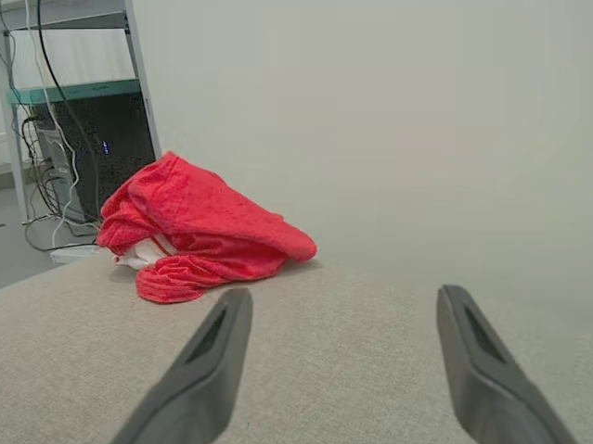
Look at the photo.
### Find the distance between pixel (23,19) and the camera.
A) 141.8 cm
B) 74.7 cm
A) 141.8 cm

### Need the closer of pixel (98,51) and pixel (308,202) to the camera.
A) pixel (308,202)
B) pixel (98,51)
A) pixel (308,202)

### Give me the range from the camera to pixel (296,89).
A) 56.2 cm
B) 82.9 cm
B) 82.9 cm

